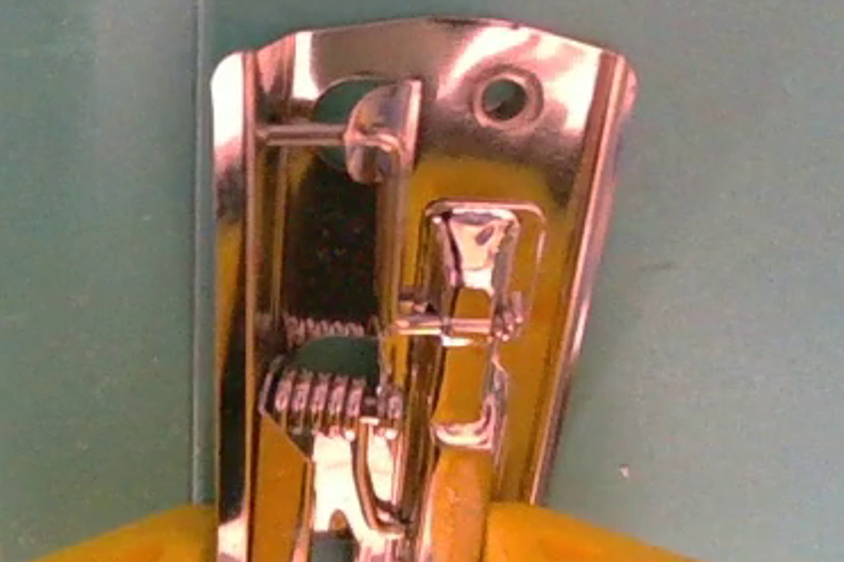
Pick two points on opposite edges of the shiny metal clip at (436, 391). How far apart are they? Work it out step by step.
Physical span ≈ 3.5 cm
Endpoints: (217, 391), (565, 391)
Apparent span = 565 - 217 = 348 px
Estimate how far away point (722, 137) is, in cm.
8.2
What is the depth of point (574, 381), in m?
0.09
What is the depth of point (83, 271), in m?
0.09
